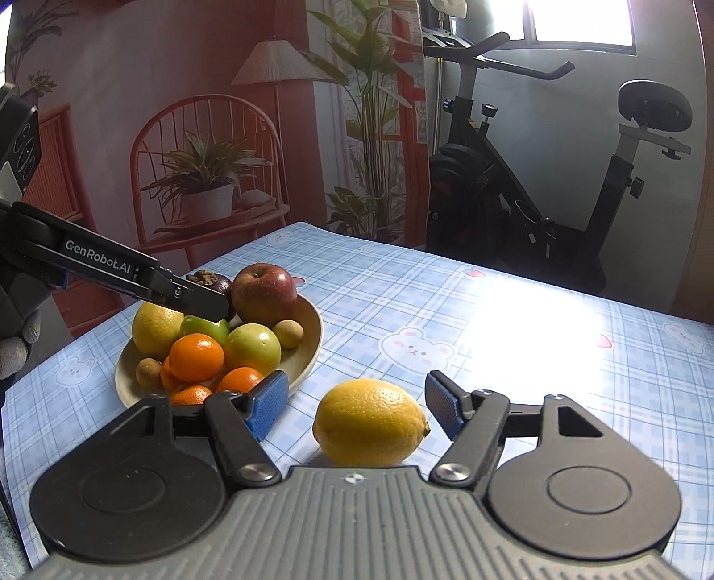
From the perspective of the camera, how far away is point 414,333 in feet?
1.005

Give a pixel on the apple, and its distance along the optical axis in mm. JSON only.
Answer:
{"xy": [262, 294], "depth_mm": 279}

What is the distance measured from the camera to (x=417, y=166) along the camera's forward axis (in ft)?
3.463

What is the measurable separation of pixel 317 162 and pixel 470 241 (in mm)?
599

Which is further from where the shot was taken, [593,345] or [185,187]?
[185,187]

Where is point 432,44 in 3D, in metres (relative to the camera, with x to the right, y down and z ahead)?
(0.249, -0.829, 0.841)

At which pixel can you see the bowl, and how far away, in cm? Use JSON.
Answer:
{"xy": [307, 352], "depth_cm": 26.4}

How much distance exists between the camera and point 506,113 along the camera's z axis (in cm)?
107.6

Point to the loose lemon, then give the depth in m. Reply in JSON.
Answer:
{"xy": [371, 422], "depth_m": 0.165}

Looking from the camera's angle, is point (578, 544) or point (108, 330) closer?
point (578, 544)

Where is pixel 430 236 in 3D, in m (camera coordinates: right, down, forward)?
(0.296, -0.252, 1.287)

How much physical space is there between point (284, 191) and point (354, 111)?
313 mm

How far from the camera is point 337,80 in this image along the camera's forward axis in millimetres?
798

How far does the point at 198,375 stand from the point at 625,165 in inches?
37.22

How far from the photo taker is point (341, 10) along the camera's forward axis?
0.692 meters

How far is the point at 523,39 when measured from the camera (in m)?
0.957

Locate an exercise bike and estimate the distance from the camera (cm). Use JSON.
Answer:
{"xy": [502, 177], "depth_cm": 95.4}

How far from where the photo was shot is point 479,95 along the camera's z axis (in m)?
1.110

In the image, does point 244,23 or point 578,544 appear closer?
point 578,544

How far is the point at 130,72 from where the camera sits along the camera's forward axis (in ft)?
1.714

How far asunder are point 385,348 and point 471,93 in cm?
102.8
